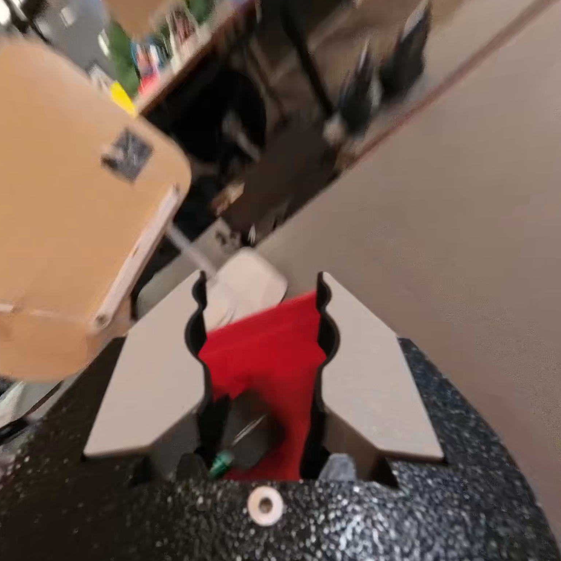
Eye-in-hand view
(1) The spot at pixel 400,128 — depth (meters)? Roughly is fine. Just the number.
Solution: 0.49
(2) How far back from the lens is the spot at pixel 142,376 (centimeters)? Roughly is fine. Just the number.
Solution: 7
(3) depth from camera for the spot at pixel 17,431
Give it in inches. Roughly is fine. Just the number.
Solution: 16
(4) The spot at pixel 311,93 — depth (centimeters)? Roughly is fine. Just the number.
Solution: 268
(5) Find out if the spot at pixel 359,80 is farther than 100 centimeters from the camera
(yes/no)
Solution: no
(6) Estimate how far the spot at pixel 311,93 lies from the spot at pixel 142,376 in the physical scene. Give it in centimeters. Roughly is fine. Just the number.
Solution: 308
